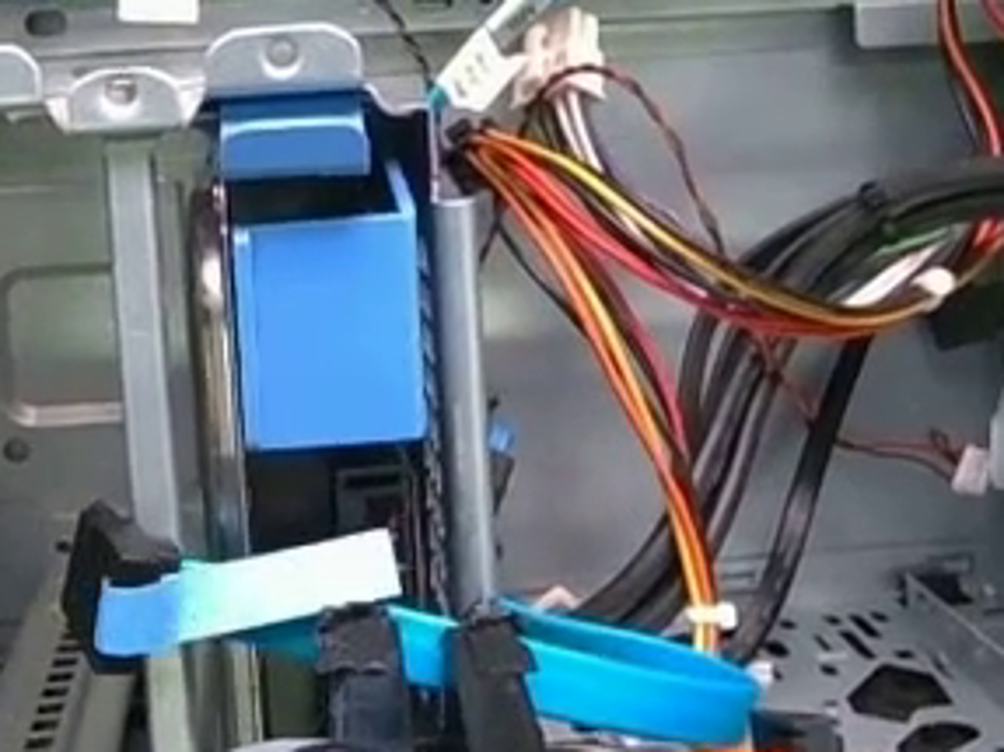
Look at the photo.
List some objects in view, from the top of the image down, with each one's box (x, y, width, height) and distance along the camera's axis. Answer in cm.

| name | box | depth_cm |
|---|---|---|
| orange and red wires | [462, 126, 479, 217] | 25.7 |
| orange and red wires | [500, 192, 221, 459] | 25.2 |

